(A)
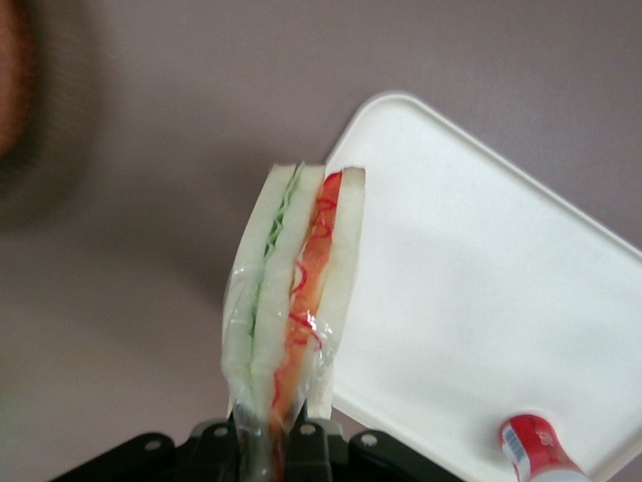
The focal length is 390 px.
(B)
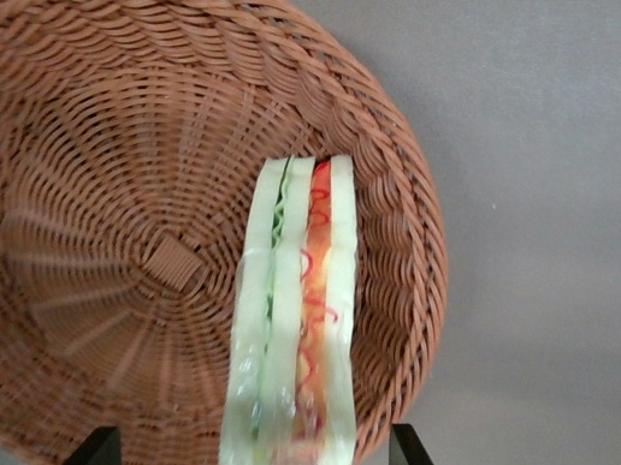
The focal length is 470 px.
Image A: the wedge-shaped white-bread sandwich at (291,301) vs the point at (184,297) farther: The point at (184,297).
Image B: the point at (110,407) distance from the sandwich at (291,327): 175 mm.
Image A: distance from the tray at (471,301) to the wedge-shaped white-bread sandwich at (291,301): 246 mm.
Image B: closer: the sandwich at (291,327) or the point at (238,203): The sandwich at (291,327).
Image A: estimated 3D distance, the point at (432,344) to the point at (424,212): 123 mm.
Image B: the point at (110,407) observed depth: 295 mm.
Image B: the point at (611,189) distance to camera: 251 mm.
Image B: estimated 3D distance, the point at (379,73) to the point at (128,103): 135 mm.
